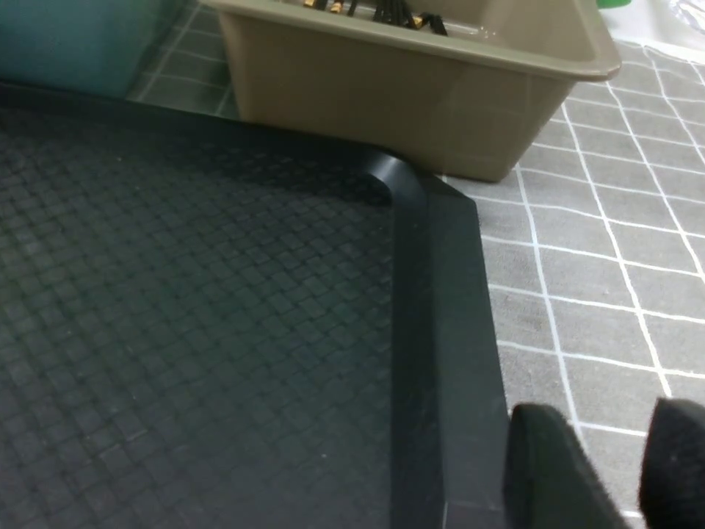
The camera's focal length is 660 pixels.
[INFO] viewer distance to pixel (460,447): 23 cm
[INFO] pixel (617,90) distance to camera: 55 cm
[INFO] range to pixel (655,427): 10 cm
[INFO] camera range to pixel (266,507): 23 cm
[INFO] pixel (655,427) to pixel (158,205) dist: 28 cm
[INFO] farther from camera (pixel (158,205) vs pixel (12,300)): Pixel (158,205)
